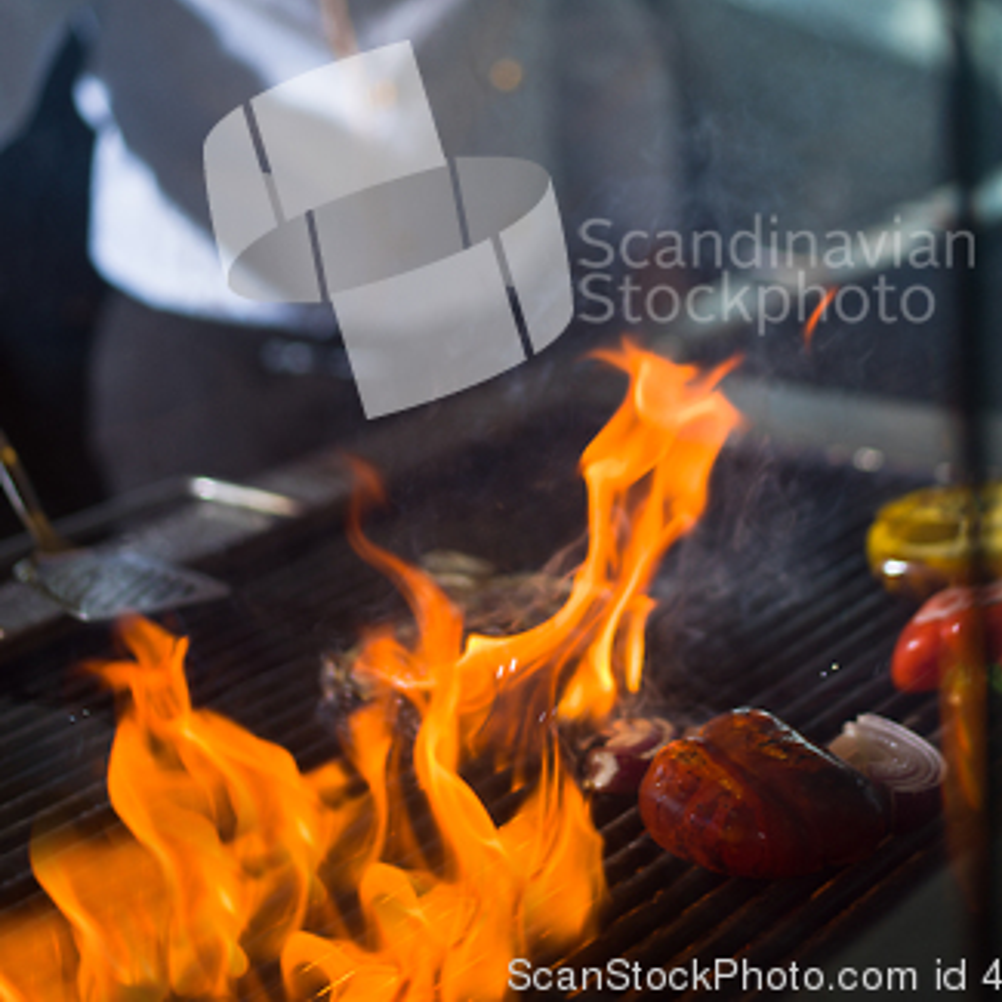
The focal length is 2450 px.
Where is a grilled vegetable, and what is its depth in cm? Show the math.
Position in the image: (759, 800)
Endpoints: (642, 781), (886, 821)
Size in the image = √((886 - 642)² + (821 - 781)²) = 247 px
True size ≈ 9.6 cm
Depth = focal length × true size / size in the image = 2450 × 9.6 / 247 = 95.2 cm
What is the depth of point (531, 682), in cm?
102.9
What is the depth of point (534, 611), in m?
1.071
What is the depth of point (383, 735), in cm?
102.5
